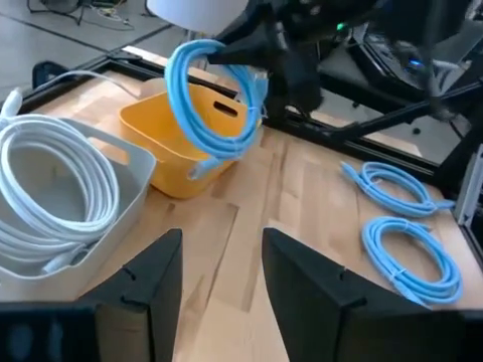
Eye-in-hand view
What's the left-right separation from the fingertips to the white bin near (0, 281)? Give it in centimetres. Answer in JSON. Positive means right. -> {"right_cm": -15.3}
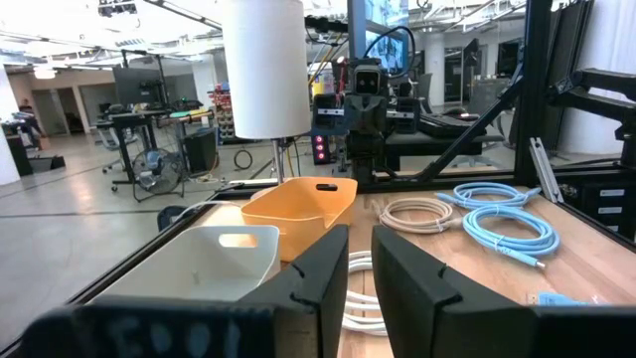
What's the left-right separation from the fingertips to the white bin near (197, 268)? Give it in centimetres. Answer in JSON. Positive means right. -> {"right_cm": -16.9}
